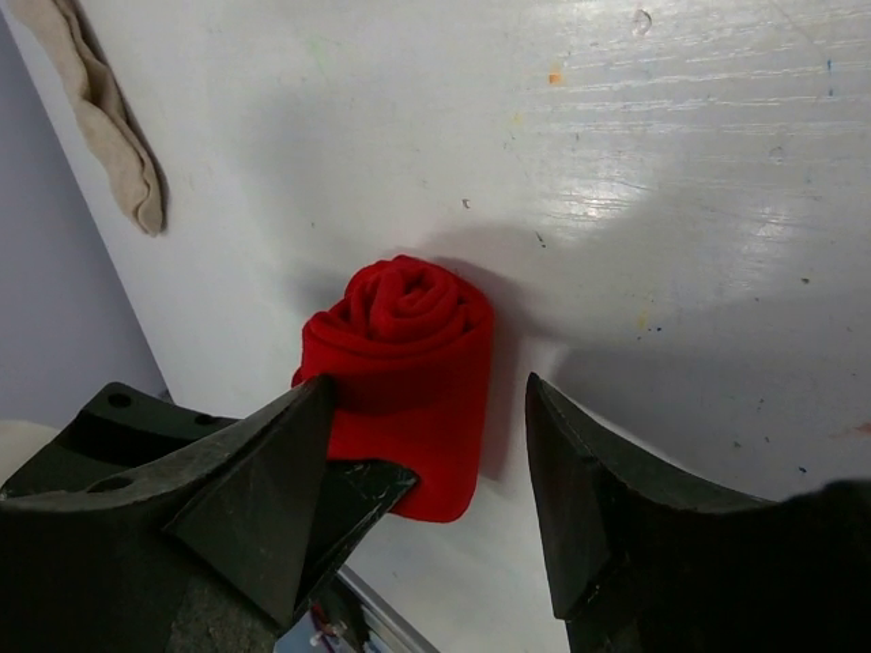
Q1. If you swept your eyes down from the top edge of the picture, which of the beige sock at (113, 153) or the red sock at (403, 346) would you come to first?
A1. the beige sock

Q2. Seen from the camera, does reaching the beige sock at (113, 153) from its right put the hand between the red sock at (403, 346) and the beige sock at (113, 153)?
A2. yes

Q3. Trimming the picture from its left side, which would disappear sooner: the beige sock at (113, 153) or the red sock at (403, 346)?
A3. the beige sock

